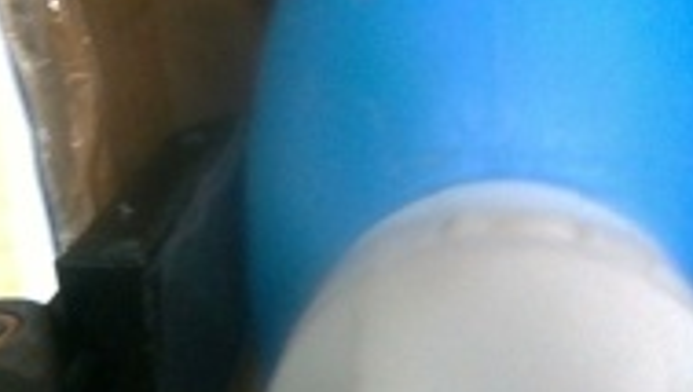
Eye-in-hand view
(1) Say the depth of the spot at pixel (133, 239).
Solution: 0.072 meters
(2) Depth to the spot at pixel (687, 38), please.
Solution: 0.075 meters
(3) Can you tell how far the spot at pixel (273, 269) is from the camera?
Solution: 0.082 meters
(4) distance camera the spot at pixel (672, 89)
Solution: 0.073 meters
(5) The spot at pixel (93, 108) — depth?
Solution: 0.088 meters
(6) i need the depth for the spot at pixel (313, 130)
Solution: 0.080 meters
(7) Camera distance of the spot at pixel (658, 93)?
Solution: 0.073 meters
